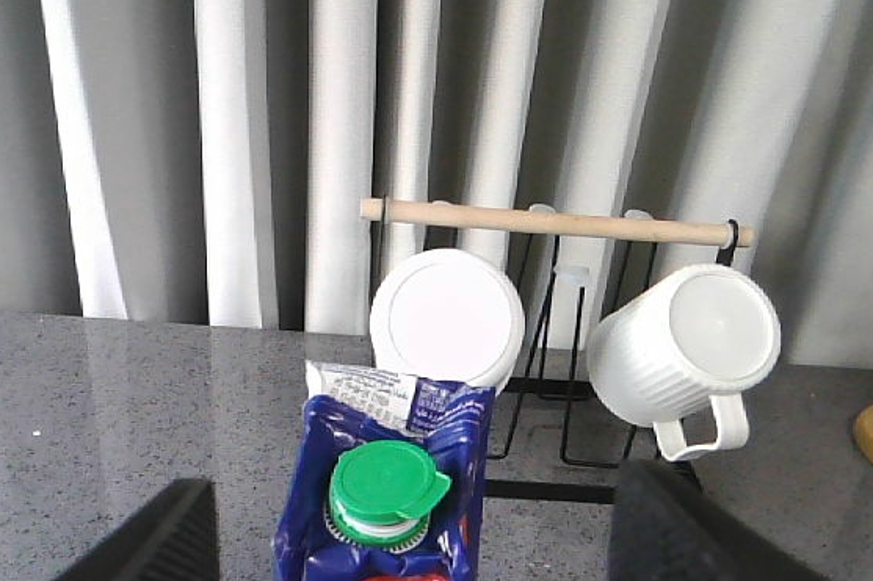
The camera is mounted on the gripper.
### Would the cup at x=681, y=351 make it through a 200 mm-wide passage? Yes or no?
yes

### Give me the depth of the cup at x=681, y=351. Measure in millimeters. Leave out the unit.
417

